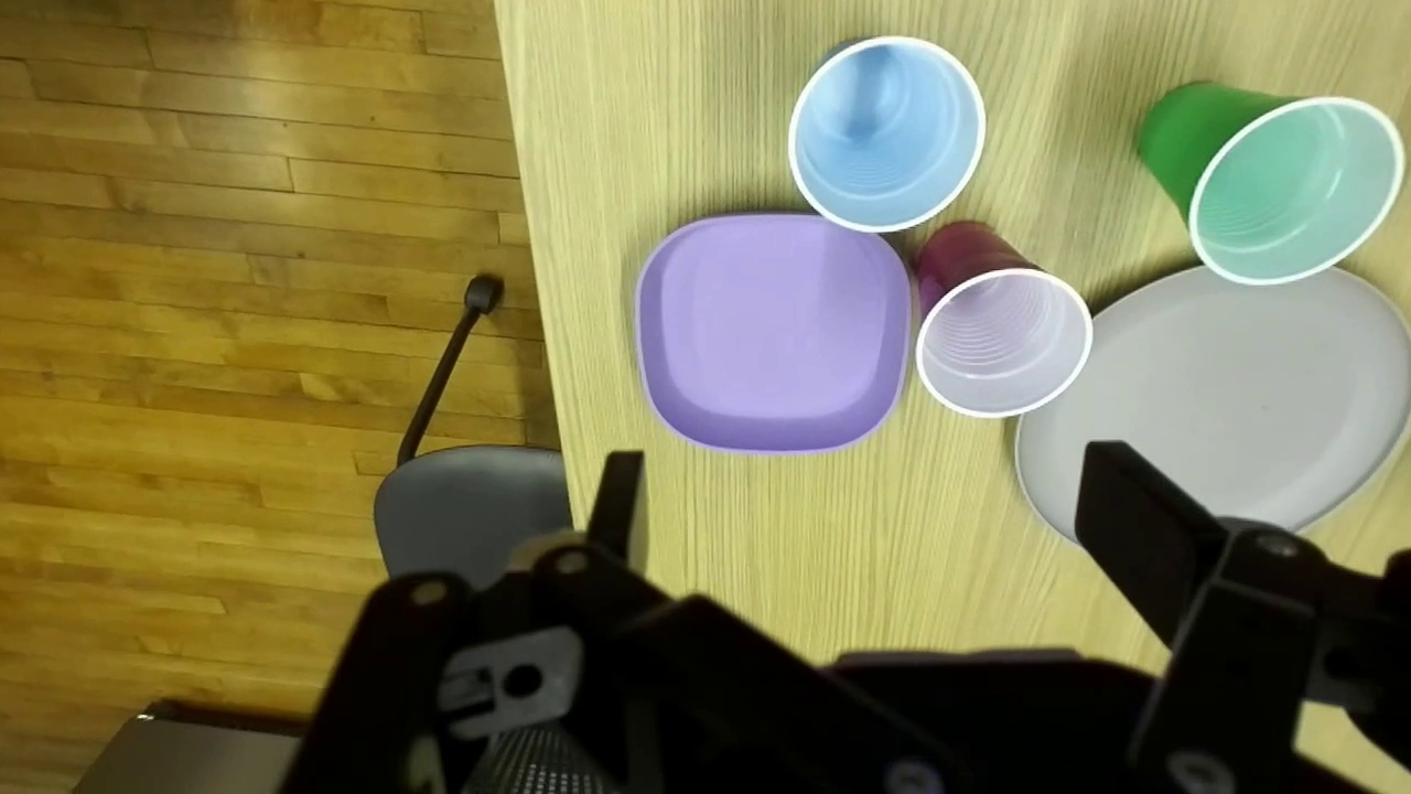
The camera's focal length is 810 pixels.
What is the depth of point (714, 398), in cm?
60.6
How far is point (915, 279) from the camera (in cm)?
55.2
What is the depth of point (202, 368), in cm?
163.8
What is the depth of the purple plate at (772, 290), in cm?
56.3
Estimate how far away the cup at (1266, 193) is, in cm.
42.0
